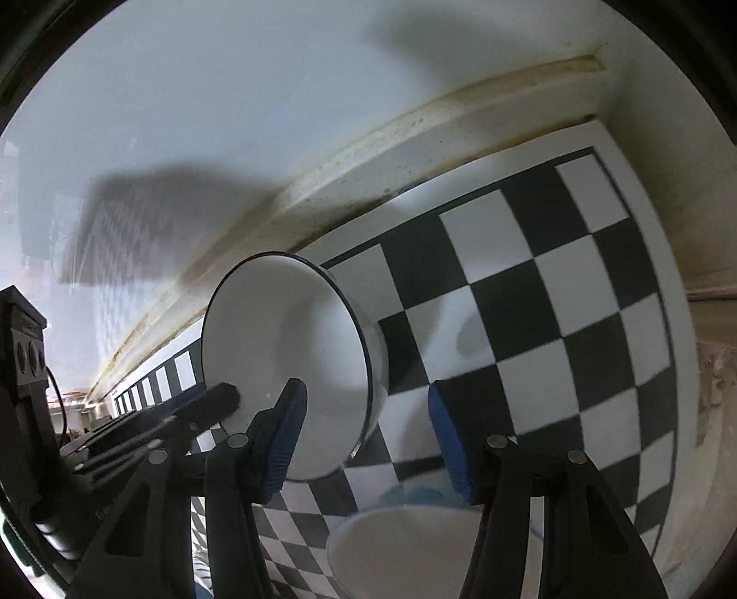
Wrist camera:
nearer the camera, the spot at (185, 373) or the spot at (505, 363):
spot at (505, 363)
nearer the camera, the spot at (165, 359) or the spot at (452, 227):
spot at (452, 227)
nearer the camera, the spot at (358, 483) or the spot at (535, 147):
spot at (535, 147)
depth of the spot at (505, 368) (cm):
14.3
